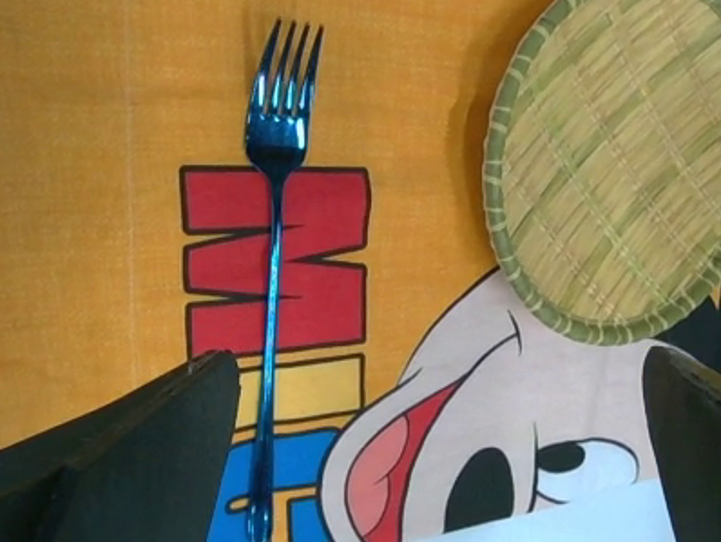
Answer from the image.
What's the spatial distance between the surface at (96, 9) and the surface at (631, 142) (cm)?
23.9 cm or so.
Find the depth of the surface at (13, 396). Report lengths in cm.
Depth: 25.7 cm.
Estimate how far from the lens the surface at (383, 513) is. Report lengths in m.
The surface at (383, 513) sits about 0.331 m away.
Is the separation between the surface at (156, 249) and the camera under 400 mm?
yep
